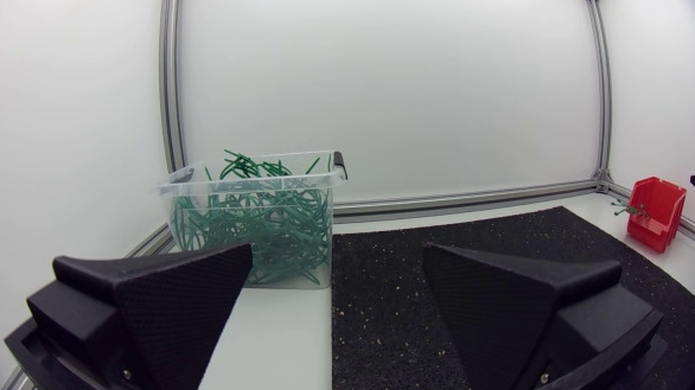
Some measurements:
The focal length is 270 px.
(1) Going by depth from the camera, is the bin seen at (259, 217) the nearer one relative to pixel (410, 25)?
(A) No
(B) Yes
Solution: B
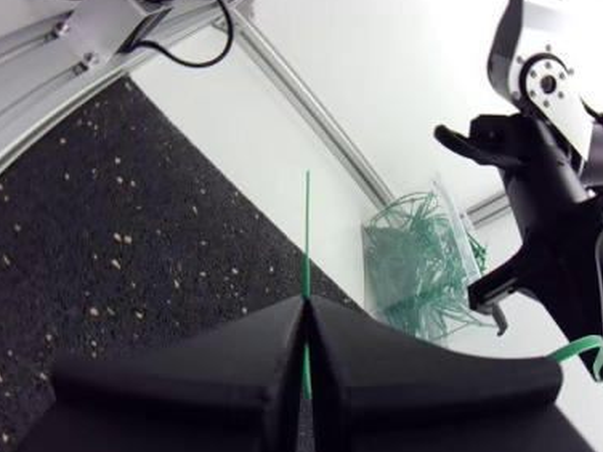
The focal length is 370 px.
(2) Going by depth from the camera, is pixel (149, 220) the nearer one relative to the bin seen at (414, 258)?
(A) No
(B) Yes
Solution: B
